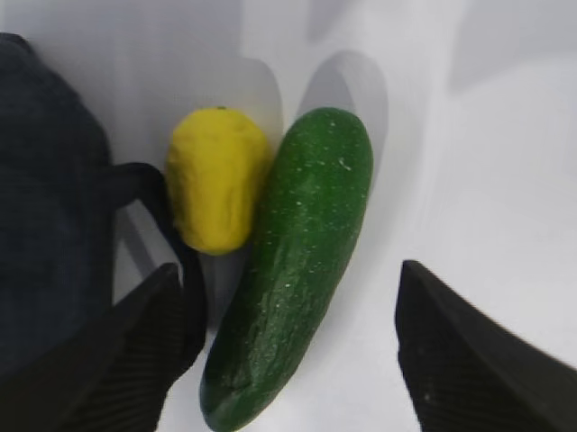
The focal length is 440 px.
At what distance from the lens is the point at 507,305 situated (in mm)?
193

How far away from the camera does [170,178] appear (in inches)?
8.23

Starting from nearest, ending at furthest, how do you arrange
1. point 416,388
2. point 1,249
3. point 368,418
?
point 416,388 < point 1,249 < point 368,418

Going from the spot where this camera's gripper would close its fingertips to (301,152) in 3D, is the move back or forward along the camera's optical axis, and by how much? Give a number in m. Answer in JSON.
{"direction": "forward", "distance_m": 0.060}

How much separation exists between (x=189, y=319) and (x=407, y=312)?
18.2 cm

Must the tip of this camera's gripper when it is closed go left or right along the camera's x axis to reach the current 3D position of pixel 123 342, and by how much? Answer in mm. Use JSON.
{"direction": "left", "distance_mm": 29}

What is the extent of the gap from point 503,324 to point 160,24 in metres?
0.22

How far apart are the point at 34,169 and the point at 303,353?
0.454ft

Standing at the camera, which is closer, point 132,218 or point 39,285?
point 39,285

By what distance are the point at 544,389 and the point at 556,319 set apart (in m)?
0.14

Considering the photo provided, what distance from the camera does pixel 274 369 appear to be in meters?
0.20

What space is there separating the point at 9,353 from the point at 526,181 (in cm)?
20.6

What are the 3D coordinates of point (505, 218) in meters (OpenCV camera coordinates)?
(0.090, 0.008, 0.186)

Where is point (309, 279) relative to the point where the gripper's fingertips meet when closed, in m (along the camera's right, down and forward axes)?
(0.009, 0.009, 0.067)

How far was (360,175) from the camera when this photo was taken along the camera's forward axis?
0.18 meters

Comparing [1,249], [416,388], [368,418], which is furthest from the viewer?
[368,418]

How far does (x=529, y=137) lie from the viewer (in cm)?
17.6

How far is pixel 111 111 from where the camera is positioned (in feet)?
0.86

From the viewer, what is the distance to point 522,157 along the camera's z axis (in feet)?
0.59

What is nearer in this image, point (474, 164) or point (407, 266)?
point (407, 266)

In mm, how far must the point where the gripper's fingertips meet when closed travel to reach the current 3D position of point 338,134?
79

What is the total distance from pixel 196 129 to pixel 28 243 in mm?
80

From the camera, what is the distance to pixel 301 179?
0.592 ft

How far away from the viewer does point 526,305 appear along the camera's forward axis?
0.19 m

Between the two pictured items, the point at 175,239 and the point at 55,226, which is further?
the point at 175,239

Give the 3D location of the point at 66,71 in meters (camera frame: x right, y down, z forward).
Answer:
(-0.137, -0.078, 0.272)

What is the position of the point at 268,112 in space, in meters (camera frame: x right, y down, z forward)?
(-0.011, -0.043, 0.221)
